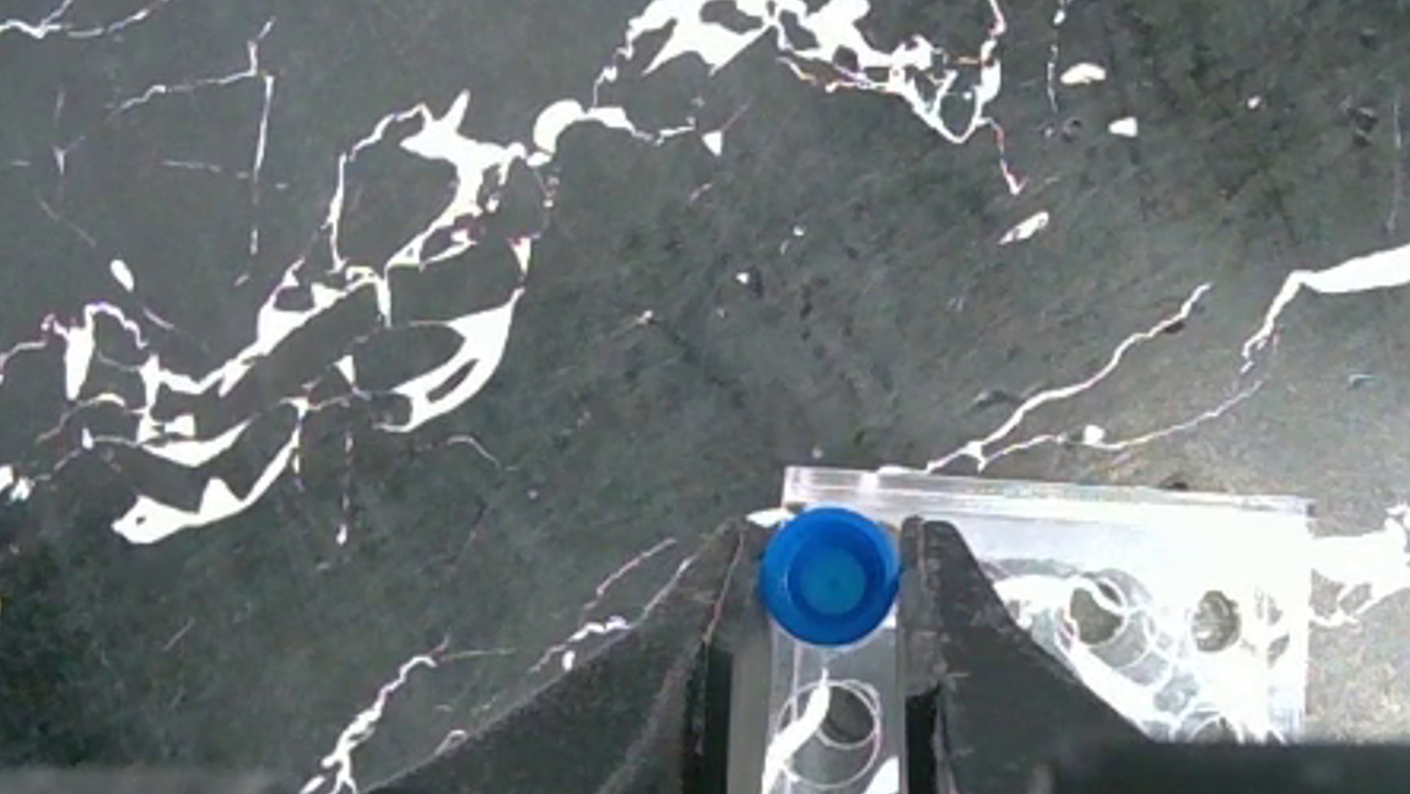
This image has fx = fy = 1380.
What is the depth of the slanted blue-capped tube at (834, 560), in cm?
13.4
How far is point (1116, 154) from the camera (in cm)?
23.6
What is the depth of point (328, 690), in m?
0.232
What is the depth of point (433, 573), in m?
0.233
